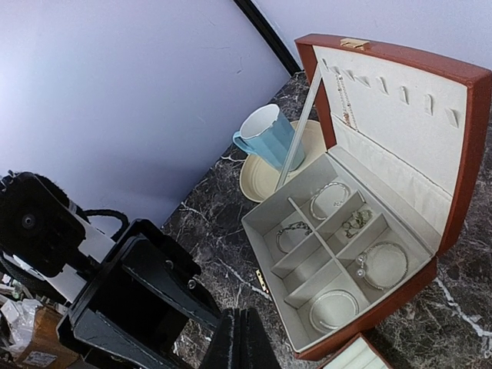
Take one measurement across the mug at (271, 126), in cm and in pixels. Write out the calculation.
True size ≈ 8.7 cm
Edge pixels: (256, 154), (280, 110)
Size in the image = sqrt((280 - 256)^2 + (154 - 110)^2) = 50 px
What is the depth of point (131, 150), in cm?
63.1
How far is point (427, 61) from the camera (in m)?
0.127
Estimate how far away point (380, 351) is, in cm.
21.8
